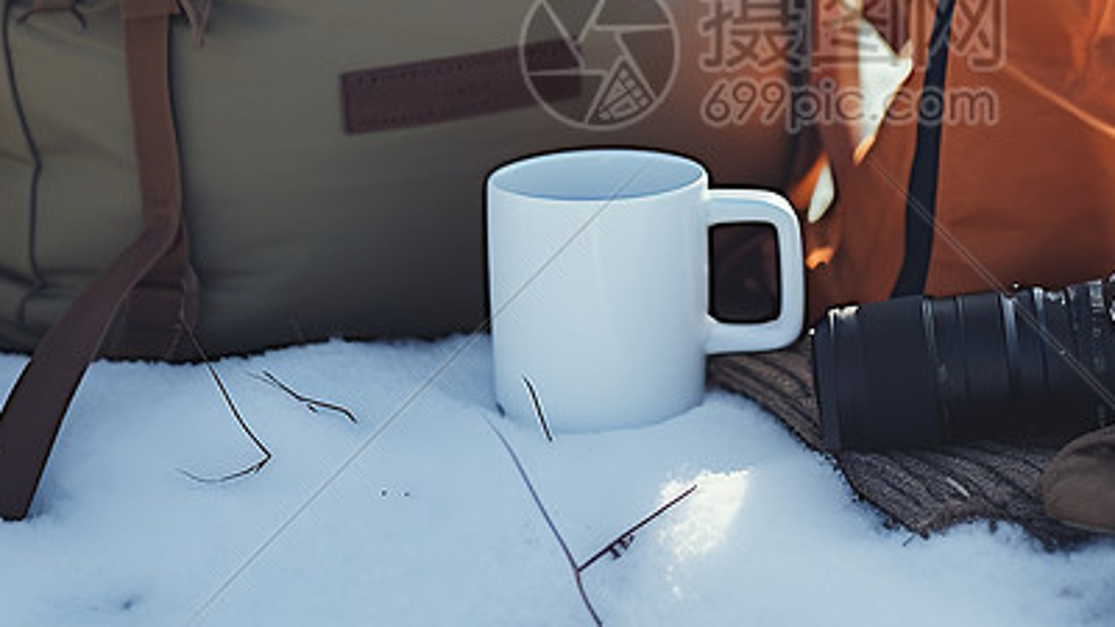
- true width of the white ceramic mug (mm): 120
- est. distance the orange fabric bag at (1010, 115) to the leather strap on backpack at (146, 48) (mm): 334
